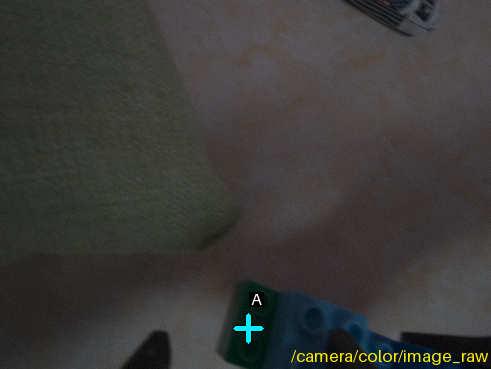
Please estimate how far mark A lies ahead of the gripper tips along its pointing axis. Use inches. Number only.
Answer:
0.6
